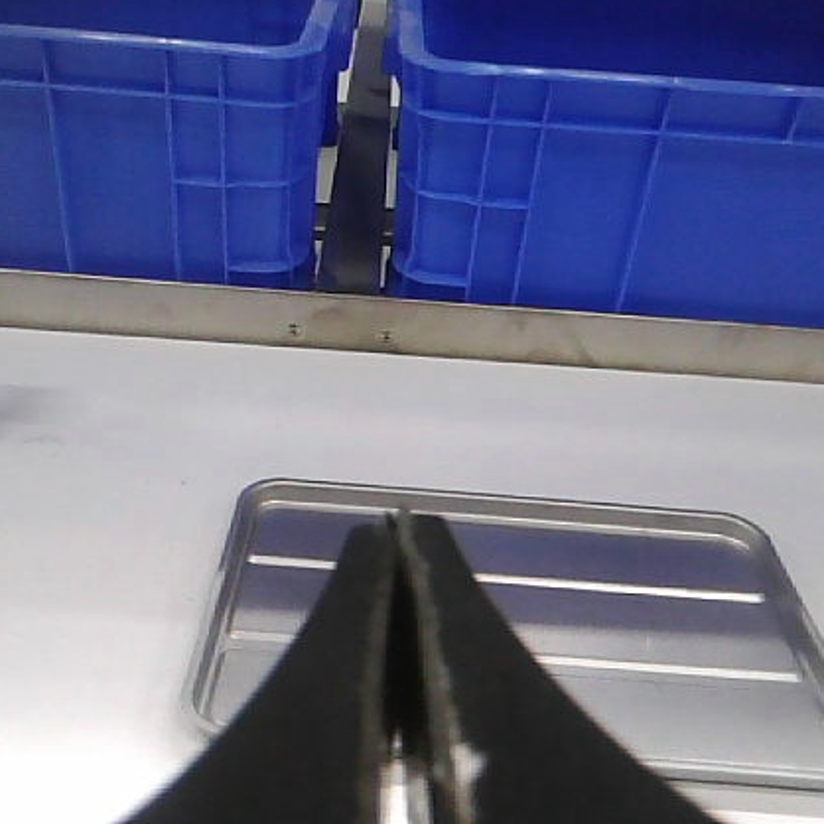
Along the tool's pointing axis, how far past the tip is the tray at x=665, y=616? I need it in cm. Reply in plain English. Looks like 23.0 centimetres.
How much should the claw move across and up or down to aim at the tray at x=665, y=616? I need it in cm. Reply in plain English. Shift it 11.0 centimetres to the right and 17.5 centimetres down.
